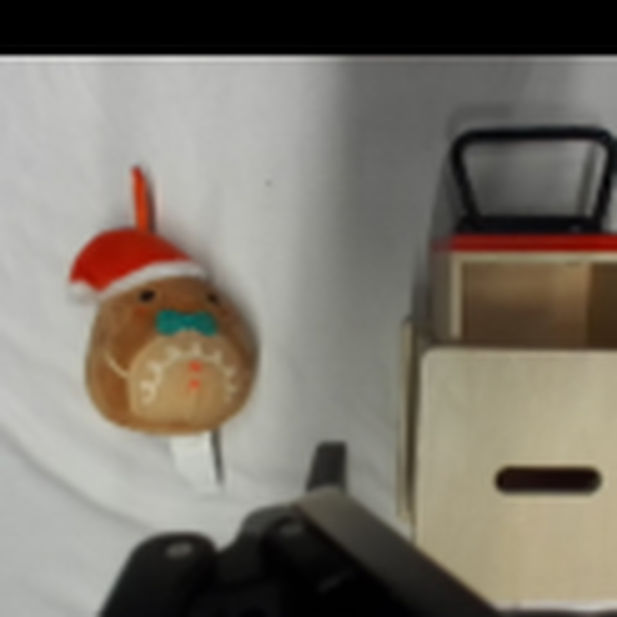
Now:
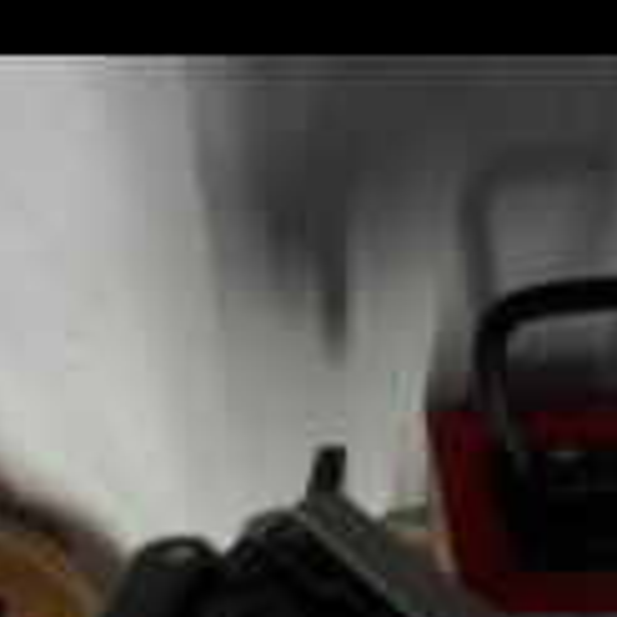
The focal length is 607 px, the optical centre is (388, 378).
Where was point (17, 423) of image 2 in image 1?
[228, 237]
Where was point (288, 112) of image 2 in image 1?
[376, 90]
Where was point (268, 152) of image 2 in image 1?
[366, 106]
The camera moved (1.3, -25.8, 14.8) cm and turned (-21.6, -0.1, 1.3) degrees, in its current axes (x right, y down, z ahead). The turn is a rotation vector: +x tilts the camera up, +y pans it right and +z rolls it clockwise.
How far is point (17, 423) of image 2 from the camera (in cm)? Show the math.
Match in image 1: (228, 237)
Lens distortion: small
Without the rotation = (228, 237) rotated by (21.6, 0.1, -1.3) degrees = (193, -37)
Disparity in y = -37 - 423 = -460 px
Pixels from centre = -37 - 378 = -415 px
Depth = (focal length × move down - pixels from centre × move ahead) / disparity = (607 × (-25.8) - (-415) × 14.8) / (-460) = (-15660.6 - (-6142)) / (-460) = -9518.6 / (-460) = 20.7 cm
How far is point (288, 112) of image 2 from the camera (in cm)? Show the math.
Match in image 1: (376, 90)
Lens distortion: small
Without the rotation = (376, 90) rotated by (21.6, 0.1, -1.3) degrees = (362, -272)
Disparity in y = -272 - 112 = -384 px
Pixels from centre = -272 - 378 = -650 px
Depth = (focal length × move down - pixels from centre × move ahead) / disparity = (607 × (-25.8) - (-650) × 14.8) / (-384) = (-15660.6 - (-9620)) / (-384) = -6040.6 / (-384) = 15.7 cm
